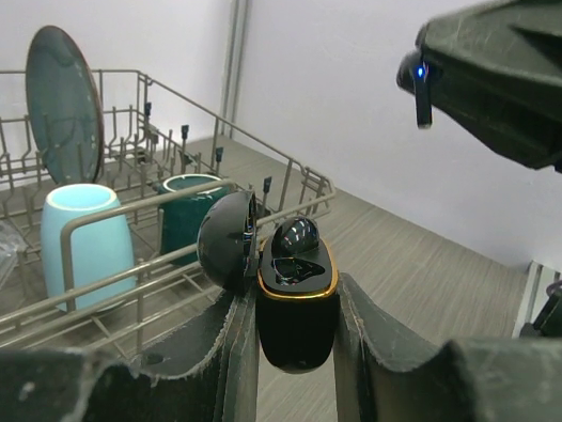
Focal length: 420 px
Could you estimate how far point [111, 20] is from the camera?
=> ~706 mm
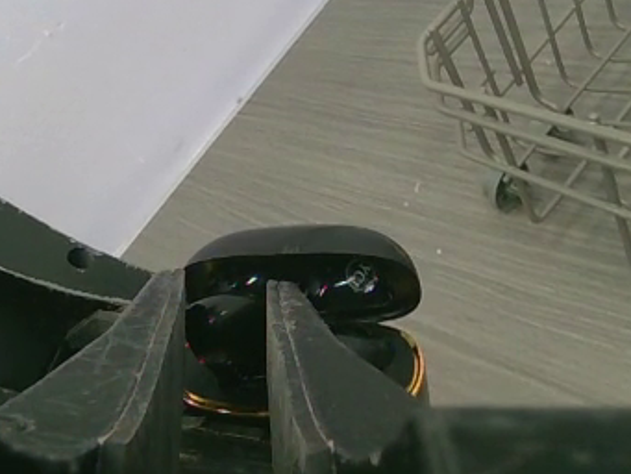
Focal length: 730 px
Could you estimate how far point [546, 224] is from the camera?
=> ~491 mm
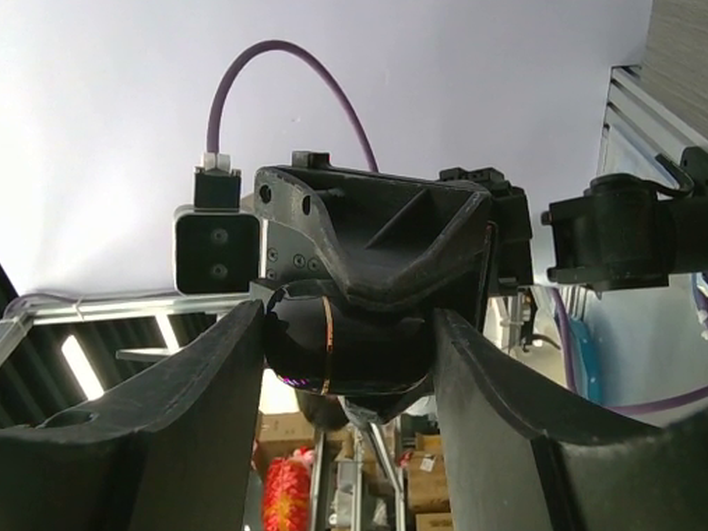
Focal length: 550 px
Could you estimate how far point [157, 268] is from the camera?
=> ~844 mm
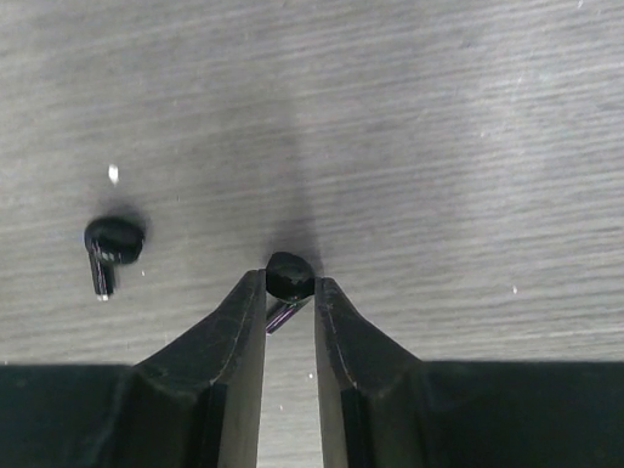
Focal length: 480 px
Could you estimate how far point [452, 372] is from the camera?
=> ~34 mm
